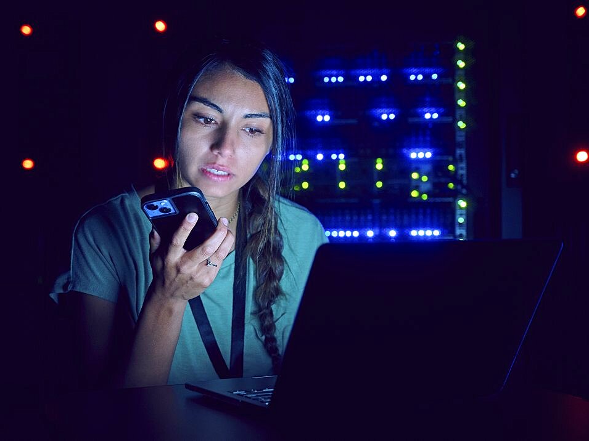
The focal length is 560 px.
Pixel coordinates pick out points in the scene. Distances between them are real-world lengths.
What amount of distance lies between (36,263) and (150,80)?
3.12 ft

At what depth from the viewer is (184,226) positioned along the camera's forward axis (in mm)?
1064

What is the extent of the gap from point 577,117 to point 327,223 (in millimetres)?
1157

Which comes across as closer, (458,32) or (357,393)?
(357,393)

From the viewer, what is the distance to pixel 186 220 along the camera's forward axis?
1054mm

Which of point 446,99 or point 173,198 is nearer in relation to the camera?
point 173,198

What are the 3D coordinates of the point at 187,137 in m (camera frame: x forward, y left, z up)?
(1.40, 0.27, 0.21)

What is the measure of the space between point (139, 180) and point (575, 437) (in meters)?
2.17

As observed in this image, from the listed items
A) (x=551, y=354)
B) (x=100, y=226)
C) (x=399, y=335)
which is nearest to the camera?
(x=399, y=335)

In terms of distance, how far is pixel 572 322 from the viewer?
2.29 meters

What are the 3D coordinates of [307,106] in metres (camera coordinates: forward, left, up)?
(2.63, -0.06, 0.53)

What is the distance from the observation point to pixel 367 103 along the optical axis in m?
2.65

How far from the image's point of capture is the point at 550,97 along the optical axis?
7.80 feet

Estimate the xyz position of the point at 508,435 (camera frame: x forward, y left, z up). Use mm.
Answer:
(716, -274, -276)

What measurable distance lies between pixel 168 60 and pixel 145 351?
5.70 feet

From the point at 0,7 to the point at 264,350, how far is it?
205 cm

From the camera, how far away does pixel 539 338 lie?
2.33 m

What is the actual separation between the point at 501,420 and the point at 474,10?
2217mm

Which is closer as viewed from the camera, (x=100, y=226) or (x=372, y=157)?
(x=100, y=226)

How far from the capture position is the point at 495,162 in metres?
2.49

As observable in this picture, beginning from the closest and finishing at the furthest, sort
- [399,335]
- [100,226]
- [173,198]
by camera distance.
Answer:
[399,335]
[173,198]
[100,226]

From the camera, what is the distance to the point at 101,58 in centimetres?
254

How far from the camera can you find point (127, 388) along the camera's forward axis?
0.91 m
